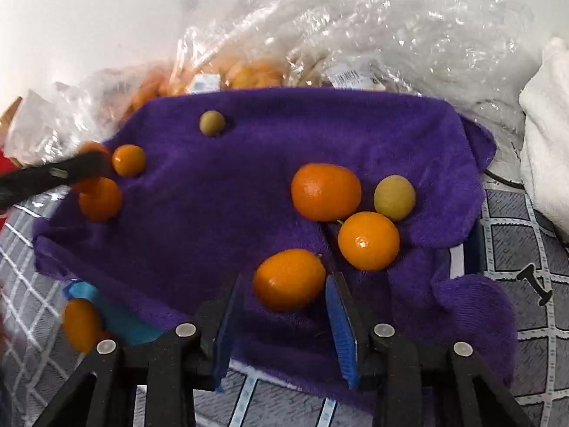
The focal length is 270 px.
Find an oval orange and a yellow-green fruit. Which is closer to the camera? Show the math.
Oval orange: pixel (289, 279), depth ≈ 11.3 cm
Yellow-green fruit: pixel (394, 198), depth ≈ 14.5 cm
Depths: 11.3 < 14.5
Closer to the camera: oval orange
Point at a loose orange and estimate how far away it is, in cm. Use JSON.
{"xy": [81, 324], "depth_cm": 13.1}
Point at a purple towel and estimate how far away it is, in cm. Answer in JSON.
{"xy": [201, 219], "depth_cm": 19.1}
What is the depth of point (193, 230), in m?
0.19
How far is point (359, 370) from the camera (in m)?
0.07
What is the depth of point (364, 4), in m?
0.22
